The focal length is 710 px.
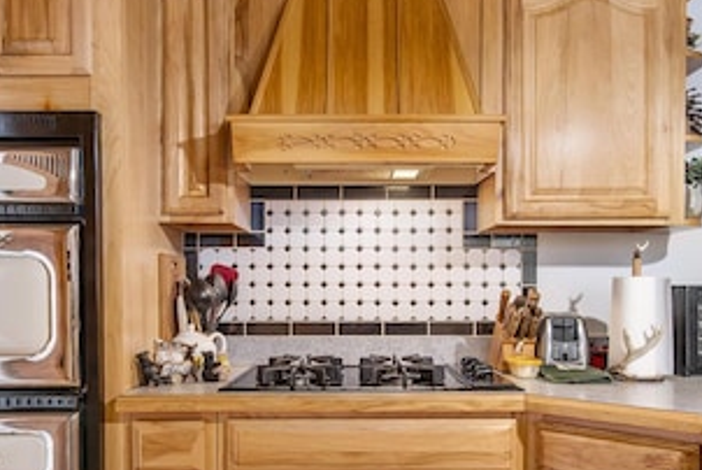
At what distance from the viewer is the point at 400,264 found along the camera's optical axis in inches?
105

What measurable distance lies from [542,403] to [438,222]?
3.09ft

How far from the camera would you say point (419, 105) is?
2.28 meters

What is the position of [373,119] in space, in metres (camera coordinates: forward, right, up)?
(2.14, 0.06, 0.33)

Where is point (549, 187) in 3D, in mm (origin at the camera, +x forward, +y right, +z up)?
(2359, 655, 151)

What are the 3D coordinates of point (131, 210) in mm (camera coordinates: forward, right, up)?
(2109, -652, 67)

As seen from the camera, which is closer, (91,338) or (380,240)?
(91,338)

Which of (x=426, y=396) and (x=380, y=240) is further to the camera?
(x=380, y=240)

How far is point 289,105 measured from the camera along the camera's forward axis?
2.24m

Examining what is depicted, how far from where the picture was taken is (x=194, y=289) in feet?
8.05

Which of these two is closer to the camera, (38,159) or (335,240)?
(38,159)

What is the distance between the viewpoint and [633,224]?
2.38 m

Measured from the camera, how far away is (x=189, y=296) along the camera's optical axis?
246 cm

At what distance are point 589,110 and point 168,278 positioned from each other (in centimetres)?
152

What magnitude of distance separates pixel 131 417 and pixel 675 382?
5.33ft

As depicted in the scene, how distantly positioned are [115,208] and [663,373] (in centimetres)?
175

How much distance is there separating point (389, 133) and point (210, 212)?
660 mm

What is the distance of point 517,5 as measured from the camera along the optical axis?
2.39 meters

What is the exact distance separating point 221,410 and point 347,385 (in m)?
0.41

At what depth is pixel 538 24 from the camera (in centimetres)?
239

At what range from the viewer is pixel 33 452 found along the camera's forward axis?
6.20 ft
